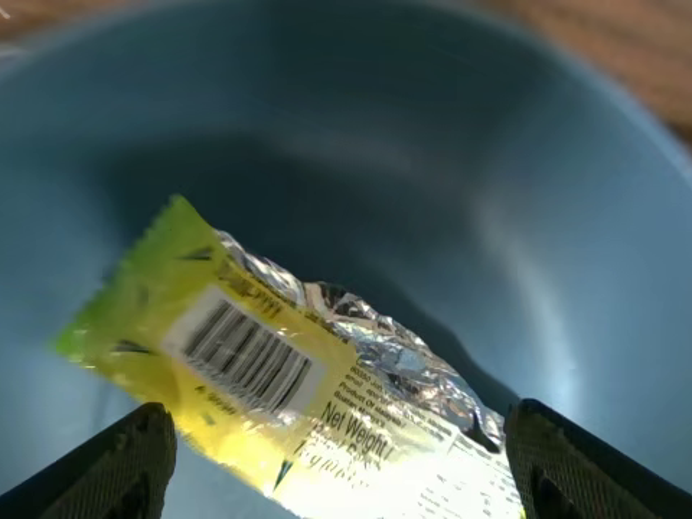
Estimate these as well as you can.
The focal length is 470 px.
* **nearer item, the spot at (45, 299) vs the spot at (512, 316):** the spot at (45, 299)
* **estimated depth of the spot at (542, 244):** 5.3 inches
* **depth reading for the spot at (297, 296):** 4.1 inches
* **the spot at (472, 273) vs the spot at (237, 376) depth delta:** 1.6 inches
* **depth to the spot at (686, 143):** 6.0 inches
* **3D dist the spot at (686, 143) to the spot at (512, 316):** 3.2 inches
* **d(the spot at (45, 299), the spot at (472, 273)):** 4.6 inches
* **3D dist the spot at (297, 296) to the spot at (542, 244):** 3.0 inches
